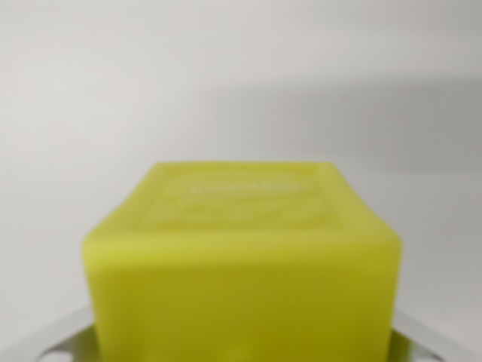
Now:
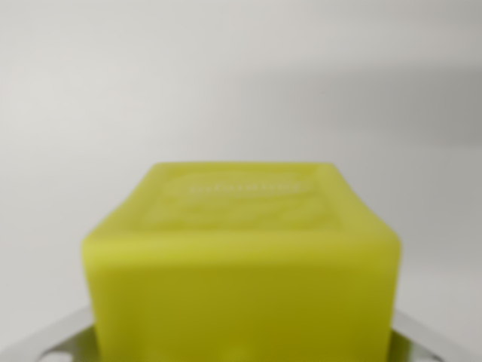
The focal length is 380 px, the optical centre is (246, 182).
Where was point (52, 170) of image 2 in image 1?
[2, 195]
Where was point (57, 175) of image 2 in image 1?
[9, 201]
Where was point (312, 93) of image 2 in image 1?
[330, 99]
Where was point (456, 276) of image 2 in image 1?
out of view
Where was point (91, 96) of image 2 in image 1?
[48, 102]
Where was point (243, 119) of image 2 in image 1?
[242, 131]
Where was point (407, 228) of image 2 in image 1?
[446, 266]
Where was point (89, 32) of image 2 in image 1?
[43, 21]
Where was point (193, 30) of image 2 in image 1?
[177, 18]
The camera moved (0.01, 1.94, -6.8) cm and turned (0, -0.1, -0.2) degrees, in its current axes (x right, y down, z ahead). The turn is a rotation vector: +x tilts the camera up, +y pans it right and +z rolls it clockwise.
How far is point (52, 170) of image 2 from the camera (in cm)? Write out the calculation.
In image 1: (2, 195)
Lens distortion: small
Without the rotation = (2, 195) rotated by (0, 0.1, 0.2) degrees = (3, 194)
Shift in x = 3 - 52 = -49 px
Pixels from centre = 3 - 246 = -243 px
Depth = (focal length × move right - pixels from centre × move ahead) / shift = (380 × 0.01 - (-243) × (-6.8)) / (-49) = (3.8 - 1652.4) / (-49) = -1648.6 / (-49) = 33.6 cm
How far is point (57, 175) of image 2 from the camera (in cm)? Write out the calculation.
In image 1: (9, 201)
Lens distortion: small
Without the rotation = (9, 201) rotated by (0, 0.1, 0.2) degrees = (10, 200)
Shift in x = 10 - 57 = -47 px
Pixels from centre = 10 - 246 = -236 px
Depth = (focal length × move right - pixels from centre × move ahead) / shift = (380 × 0.01 - (-236) × (-6.8)) / (-47) = (3.8 - 1604.8) / (-47) = -1601 / (-47) = 34.1 cm
